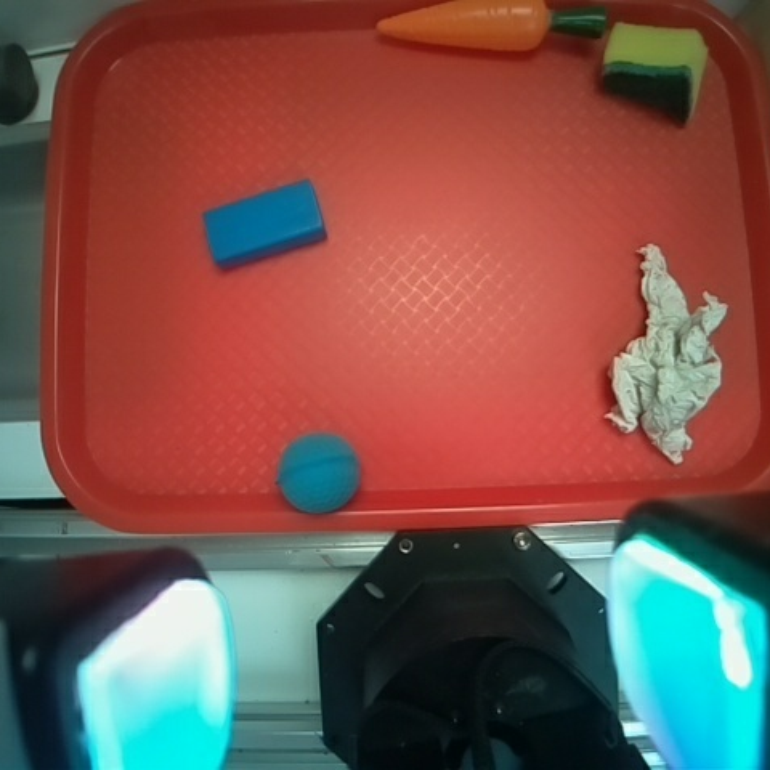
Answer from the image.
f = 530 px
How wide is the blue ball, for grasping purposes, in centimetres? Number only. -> 4.2
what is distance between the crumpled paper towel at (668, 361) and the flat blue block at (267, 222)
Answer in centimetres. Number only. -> 23.1
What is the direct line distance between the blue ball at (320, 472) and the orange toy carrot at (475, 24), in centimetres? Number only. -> 27.0
